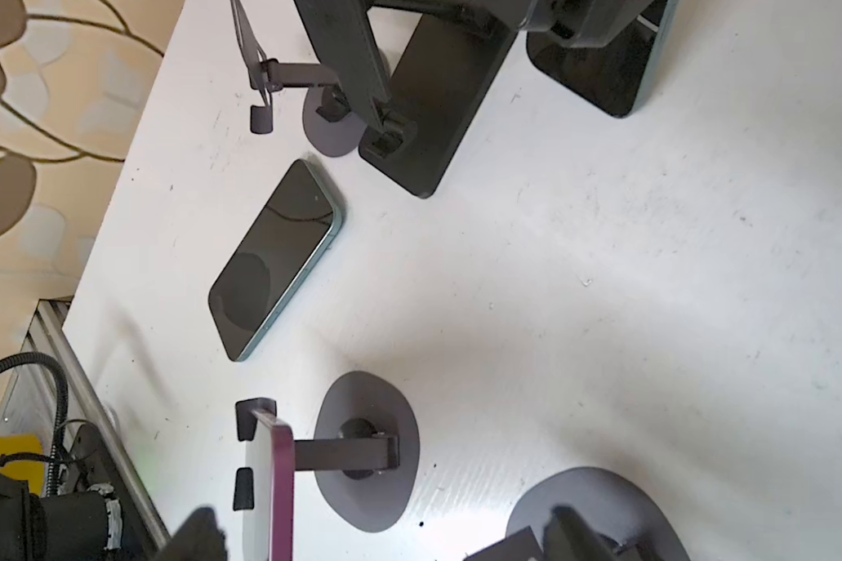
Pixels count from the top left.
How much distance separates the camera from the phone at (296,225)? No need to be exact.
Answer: approx. 40 centimetres
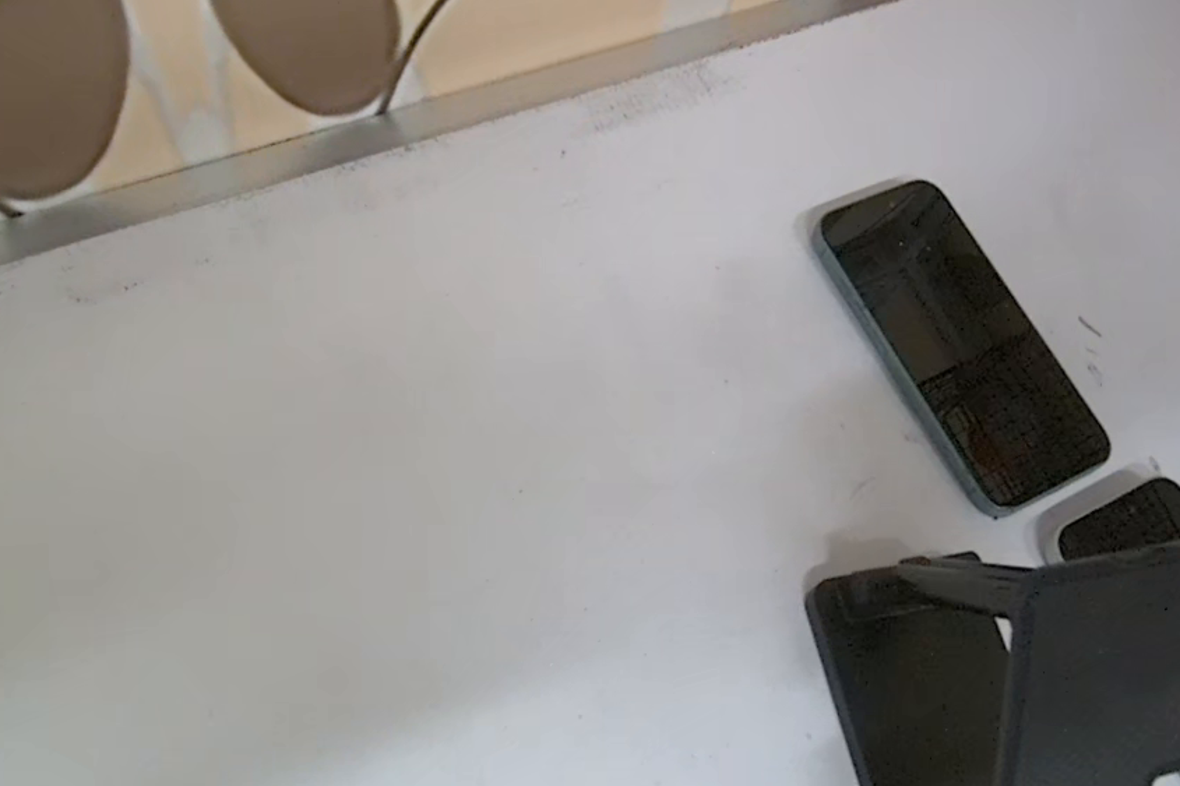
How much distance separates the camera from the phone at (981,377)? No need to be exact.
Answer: approx. 40 centimetres
